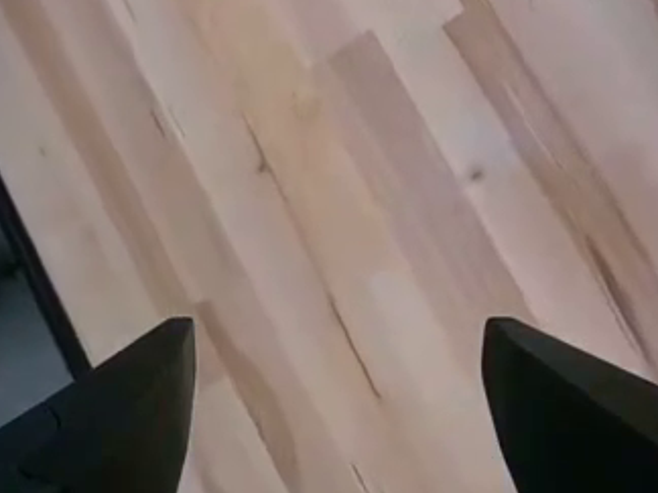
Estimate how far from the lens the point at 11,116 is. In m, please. Around 0.442 metres.
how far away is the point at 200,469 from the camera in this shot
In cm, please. Around 42.3 centimetres.
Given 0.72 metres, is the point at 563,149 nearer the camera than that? Yes.
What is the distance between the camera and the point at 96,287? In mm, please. Around 435 millimetres.
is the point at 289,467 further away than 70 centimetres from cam No.
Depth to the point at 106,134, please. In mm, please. Around 415 millimetres.
